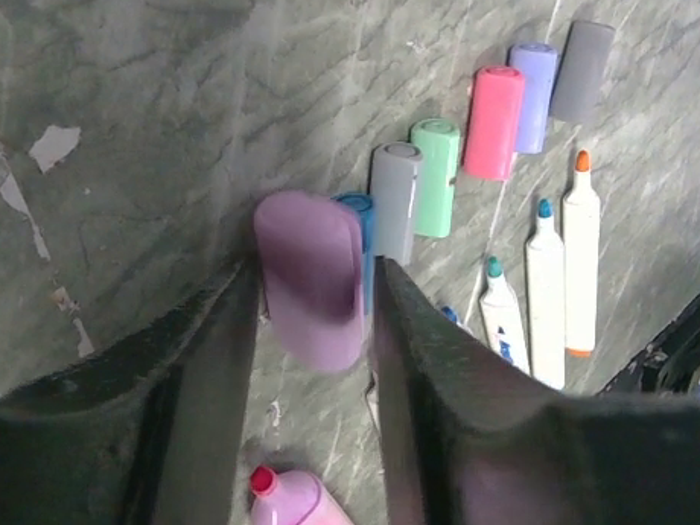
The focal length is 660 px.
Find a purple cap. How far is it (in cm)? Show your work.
Pixel: (533, 57)
Edge pixels: (534, 43), (534, 152)
Apparent span = 152 - 43 = 109 px
Real span: about 3.1 cm
Depth = focal length * real span / apparent span = 660 * 3.1 / 109 = 18.8 cm
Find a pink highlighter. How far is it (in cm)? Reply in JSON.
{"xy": [300, 518], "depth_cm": 18.6}
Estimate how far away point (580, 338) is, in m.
0.279
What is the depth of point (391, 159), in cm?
16.1
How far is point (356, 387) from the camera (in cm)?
20.2
